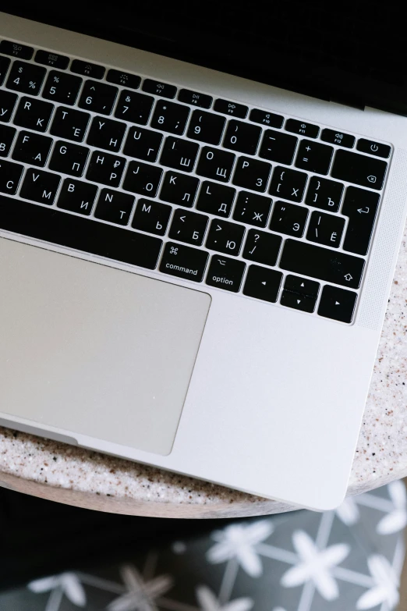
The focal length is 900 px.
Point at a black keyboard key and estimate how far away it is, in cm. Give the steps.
Location: (322, 263)
Opposite edges: (282, 252), (361, 275)
Span in pixels = √((361 - 282)² + (275 - 252)²) = 82 px
True span ≈ 3.8 cm
Distance = focal length · true span / span in pixels = 900 · 3.8 / 82 = 41.7 cm
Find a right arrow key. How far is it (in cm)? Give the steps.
Location: (337, 303)
Opposite edges: (320, 296), (354, 310)
Span in pixels = √((354 - 320)² + (310 - 296)²) = 37 px
True span ≈ 1.7 cm
Distance = focal length · true span / span in pixels = 900 · 1.7 / 37 = 41.4 cm
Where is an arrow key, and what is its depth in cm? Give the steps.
Location: (263, 283)
Opposite edges: (246, 277), (279, 289)
Span in pixels = √((279 - 246)² + (289 - 277)²) = 35 px
True span ≈ 1.6 cm
Distance = focal length · true span / span in pixels = 900 · 1.6 / 35 = 41.1 cm
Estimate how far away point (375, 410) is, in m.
0.44
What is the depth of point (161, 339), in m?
0.40
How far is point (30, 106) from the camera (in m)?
0.41
